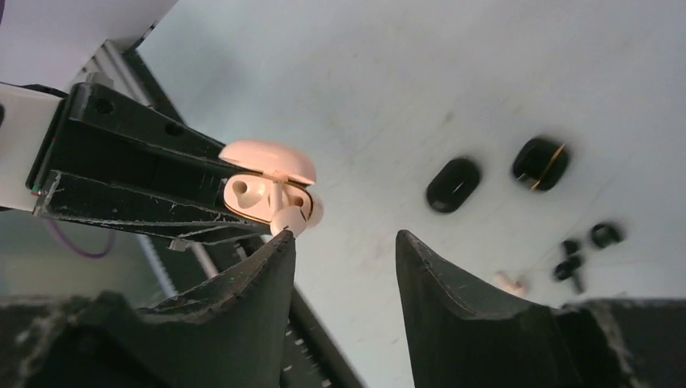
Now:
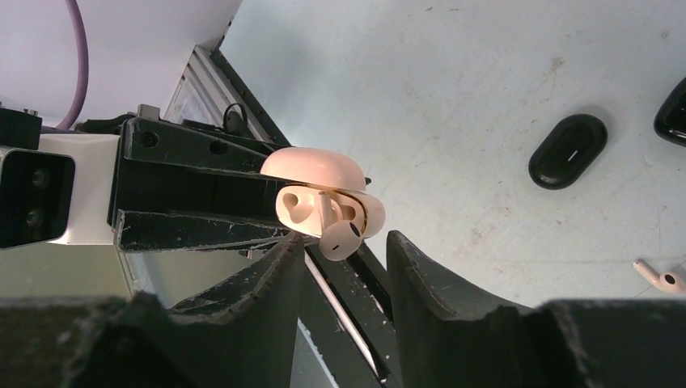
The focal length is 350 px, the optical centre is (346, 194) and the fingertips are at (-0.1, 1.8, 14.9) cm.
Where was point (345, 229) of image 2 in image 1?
[296, 214]
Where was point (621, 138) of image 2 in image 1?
[489, 179]
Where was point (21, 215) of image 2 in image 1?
out of view
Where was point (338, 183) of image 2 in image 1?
[295, 174]
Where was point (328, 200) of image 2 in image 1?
[280, 189]
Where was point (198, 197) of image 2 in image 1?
[136, 176]
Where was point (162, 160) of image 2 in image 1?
[113, 129]
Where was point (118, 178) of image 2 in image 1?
[55, 139]
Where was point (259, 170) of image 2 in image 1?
[214, 156]
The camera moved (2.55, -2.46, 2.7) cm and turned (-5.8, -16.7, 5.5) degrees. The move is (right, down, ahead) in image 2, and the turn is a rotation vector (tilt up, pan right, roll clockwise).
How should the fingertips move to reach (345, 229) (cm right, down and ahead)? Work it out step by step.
Same point in image 1: (296, 214)
Lens distortion: small
Corrected for the turn = (296, 214) rotated by (5.8, 16.7, -5.5) degrees = (399, 178)
Shift in x = 399 - 345 = 54 px
Pixels from centre = 399 - 346 = 53 px
Depth = (focal length * move right - pixels from centre * move ahead) / shift = (350 * 2.55 - 53 * 2.7) / 54 = (892.5 - 143.1) / 54 = 749.4 / 54 = 13.9 cm
Right of the camera = (x - centre x) * depth / focal length = (345 - 346) * 13.9 / 350 = 0.0 cm
Down from the camera = (y - centre y) * depth / focal length = (229 - 194) * 13.9 / 350 = 1.4 cm
Offset = (right, down, depth) - fingertips = (0.0, 1.4, 13.9) - (-0.1, 1.8, 14.9) = (0.1, -0.4, -1.0) cm
Would the fingertips close on that exact spot? maybe
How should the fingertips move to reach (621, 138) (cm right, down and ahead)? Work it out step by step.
Same point in image 1: (489, 179)
Lens distortion: small
Corrected for the turn = (489, 179) rotated by (5.8, 16.7, -5.5) degrees = (627, 115)
Shift in y = 115 - 138 = -23 px
Pixels from centre = 115 - 194 = -79 px
Depth = (focal length * move down - pixels from centre * move ahead) / shift = (350 * (-2.46) - (-79) * 2.7) / (-23) = (-861 - (-213.3)) / (-23) = -647.7 / (-23) = 28.2 cm
Right of the camera: about 22.6 cm
Down from the camera: about -4.6 cm
Offset = (right, down, depth) - fingertips = (22.6, -4.6, 28.2) - (-0.1, 1.8, 14.9) = (22.7, -6.4, 13.3) cm
Would the fingertips close on that exact spot? no
